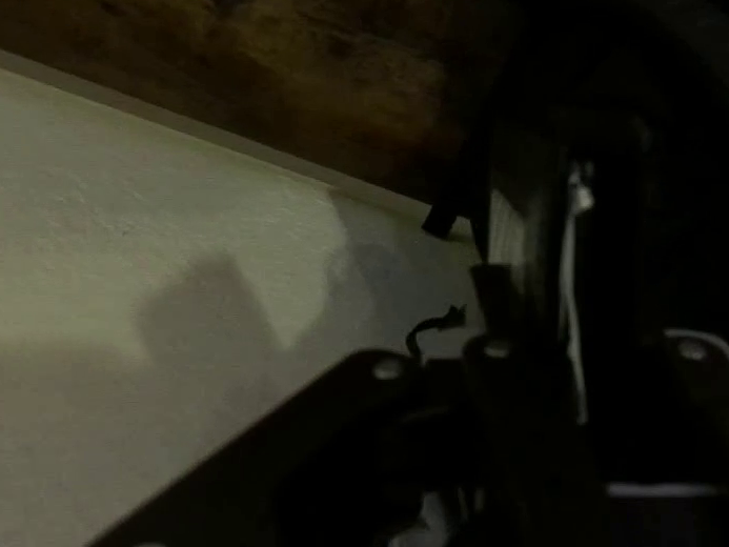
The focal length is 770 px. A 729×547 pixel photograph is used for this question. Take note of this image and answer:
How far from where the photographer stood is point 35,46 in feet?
1.84

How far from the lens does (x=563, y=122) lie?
0.13 meters

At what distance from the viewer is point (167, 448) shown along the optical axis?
14.33 inches

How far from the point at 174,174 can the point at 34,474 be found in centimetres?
26.3

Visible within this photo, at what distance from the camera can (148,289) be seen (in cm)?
44.8

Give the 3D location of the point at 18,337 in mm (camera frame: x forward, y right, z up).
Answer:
(391, -169, -31)

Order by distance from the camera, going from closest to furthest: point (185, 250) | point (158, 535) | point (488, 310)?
point (158, 535), point (488, 310), point (185, 250)

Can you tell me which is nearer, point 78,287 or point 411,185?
point 78,287

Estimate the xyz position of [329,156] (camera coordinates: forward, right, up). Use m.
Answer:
(0.571, -0.025, 0.087)

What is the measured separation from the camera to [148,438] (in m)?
0.36

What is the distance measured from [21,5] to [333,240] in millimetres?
269

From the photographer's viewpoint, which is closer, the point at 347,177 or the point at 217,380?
the point at 217,380

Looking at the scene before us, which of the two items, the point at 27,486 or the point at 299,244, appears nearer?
the point at 27,486

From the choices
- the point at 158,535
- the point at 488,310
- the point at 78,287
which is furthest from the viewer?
the point at 78,287

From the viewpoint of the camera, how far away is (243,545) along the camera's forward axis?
0.287ft

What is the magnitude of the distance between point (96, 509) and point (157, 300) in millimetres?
141

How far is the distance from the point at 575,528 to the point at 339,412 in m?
0.04

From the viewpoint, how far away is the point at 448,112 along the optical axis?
1.769 feet

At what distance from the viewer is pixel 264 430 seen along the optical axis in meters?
0.11

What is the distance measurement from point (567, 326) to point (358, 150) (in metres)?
0.45

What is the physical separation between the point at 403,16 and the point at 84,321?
0.28 m

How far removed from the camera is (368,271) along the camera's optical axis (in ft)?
1.73

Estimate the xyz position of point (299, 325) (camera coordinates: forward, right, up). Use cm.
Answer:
(46.4, -3.8, -3.1)
